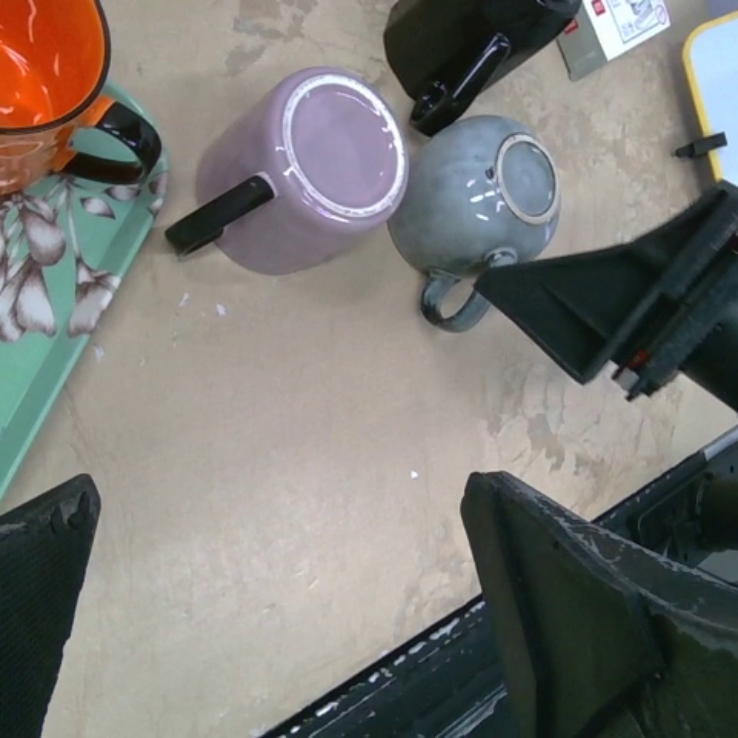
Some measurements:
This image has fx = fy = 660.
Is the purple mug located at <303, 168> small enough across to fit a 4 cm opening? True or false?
false
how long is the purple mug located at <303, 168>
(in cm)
Around 11.5 cm long.
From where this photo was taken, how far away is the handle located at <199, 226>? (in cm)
Looks like 31.3 cm.
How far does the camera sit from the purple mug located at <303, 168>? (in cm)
30.4 cm or so.
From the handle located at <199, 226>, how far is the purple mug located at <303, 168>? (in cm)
My estimate is 5.6 cm.
